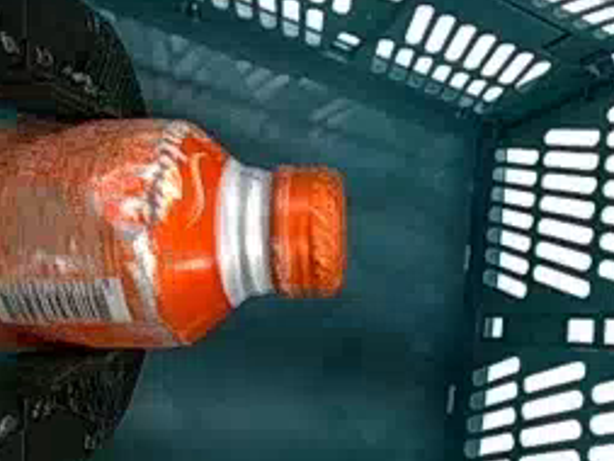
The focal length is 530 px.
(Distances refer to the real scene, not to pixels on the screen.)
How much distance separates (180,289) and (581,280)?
0.206 meters

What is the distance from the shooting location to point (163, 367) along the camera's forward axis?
0.275m

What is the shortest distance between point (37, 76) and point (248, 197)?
6.2 centimetres

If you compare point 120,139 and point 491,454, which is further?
point 491,454

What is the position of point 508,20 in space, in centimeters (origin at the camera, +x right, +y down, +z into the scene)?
(9.9, -10.3, 25.2)

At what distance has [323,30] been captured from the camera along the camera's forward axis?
290mm

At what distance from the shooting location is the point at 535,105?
31.9 cm

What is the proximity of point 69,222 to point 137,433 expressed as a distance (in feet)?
0.531

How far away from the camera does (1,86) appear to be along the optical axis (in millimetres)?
136

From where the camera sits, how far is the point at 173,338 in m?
0.156

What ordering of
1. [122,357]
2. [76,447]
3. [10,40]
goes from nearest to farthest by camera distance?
[10,40] → [76,447] → [122,357]

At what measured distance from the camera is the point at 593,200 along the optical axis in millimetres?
263

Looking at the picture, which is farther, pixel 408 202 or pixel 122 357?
pixel 408 202

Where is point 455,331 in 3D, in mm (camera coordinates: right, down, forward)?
(96, 65, 335)

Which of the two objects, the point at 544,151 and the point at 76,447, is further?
the point at 544,151

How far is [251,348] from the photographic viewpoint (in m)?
0.291

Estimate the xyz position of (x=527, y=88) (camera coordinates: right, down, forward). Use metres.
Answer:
(0.132, -0.085, 0.306)

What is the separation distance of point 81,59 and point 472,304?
0.877 feet

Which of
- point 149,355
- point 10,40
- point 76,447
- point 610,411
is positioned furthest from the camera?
point 149,355

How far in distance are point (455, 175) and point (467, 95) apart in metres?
0.053

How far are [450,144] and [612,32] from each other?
4.89 inches

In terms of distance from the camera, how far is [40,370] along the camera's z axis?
14.6cm

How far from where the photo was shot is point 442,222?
34.2cm
